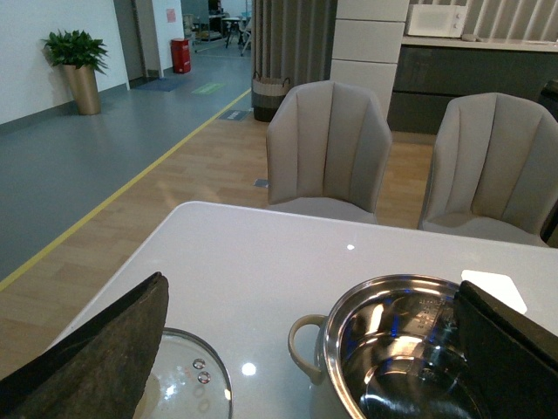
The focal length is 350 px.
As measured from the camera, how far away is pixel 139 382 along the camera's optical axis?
0.278 feet

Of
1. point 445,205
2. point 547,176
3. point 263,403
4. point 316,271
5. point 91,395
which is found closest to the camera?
point 91,395

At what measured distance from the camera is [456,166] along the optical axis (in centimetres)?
131.6

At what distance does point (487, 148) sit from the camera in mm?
1310

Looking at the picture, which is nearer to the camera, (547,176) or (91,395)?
(91,395)

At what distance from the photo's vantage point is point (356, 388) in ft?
1.302

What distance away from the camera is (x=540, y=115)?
1.238m

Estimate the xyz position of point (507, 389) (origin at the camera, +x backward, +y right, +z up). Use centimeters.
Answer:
(-8.0, 5.3, -4.0)

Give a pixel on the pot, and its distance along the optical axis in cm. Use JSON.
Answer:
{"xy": [392, 350], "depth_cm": 43.2}

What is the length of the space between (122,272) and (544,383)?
67.9cm

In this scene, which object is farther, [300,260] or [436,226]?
[436,226]

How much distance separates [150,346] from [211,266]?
59.4cm

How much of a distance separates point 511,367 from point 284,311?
0.516 meters

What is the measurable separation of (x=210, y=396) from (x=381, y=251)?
0.439m

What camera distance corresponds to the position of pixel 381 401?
40.0cm

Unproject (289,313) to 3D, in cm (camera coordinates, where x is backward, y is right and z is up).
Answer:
(-57.2, 1.9, -16.2)

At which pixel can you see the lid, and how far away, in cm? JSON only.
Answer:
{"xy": [187, 388], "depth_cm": 45.0}

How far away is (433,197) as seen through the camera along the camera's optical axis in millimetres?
1341

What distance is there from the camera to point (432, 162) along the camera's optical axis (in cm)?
129.5
